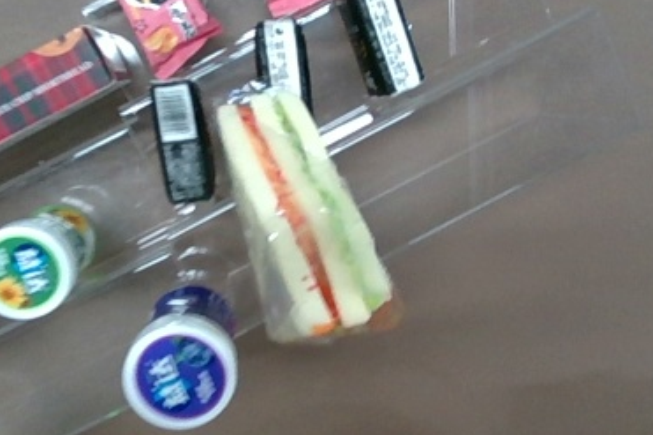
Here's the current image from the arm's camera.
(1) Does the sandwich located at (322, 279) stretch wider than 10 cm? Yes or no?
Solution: no
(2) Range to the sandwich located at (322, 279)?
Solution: 31.7 cm or so.
